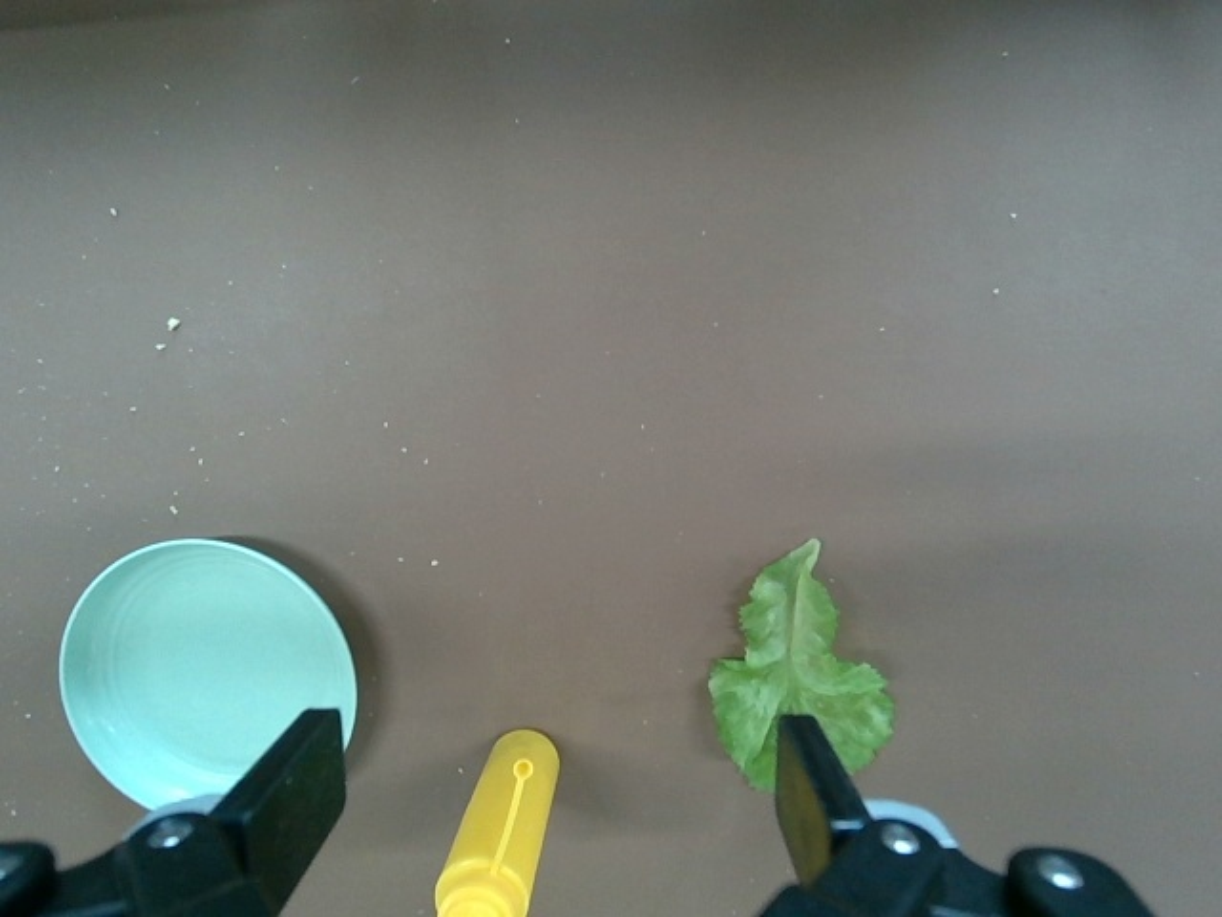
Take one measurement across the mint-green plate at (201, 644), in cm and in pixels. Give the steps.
Actual size ≈ 19.3 cm
Edge pixels: (69, 718), (328, 610)
Apparent size = √((328 - 69)² + (718 - 610)²) = 281 px
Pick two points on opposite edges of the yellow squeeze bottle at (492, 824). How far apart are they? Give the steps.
Actual size ≈ 4.5 cm
Edge pixels: (463, 818), (543, 836)
Apparent size = √((543 - 463)² + (836 - 818)²) = 82 px
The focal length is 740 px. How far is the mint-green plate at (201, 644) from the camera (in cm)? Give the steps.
Depth = focal length · actual size / apparent size = 740 · 19.3 / 281 = 50.8 cm
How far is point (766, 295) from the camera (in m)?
0.46
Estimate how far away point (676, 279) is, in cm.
45.9
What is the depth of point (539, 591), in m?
0.49
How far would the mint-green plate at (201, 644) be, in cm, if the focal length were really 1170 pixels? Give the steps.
Depth = focal length · actual size / apparent size = 1170 · 19.3 / 281 = 80.4 cm
